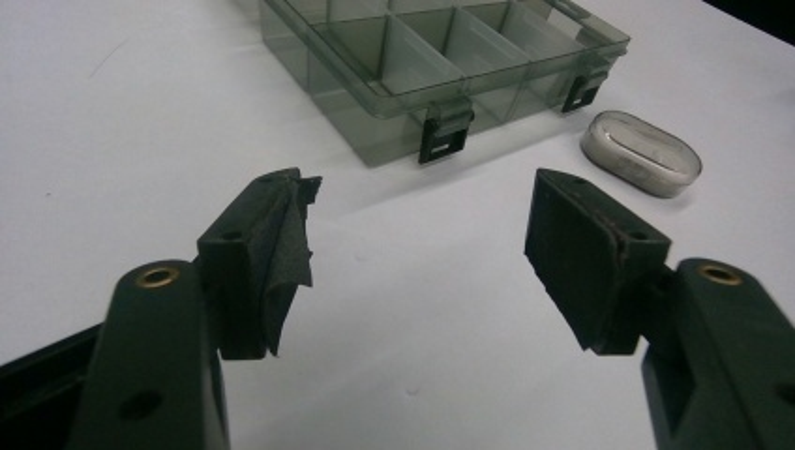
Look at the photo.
(1) Check the length of the small oval silver case.
Solution: 60 mm end to end.
(2) Need depth of the small oval silver case from the camera.
Solution: 221 mm or so.
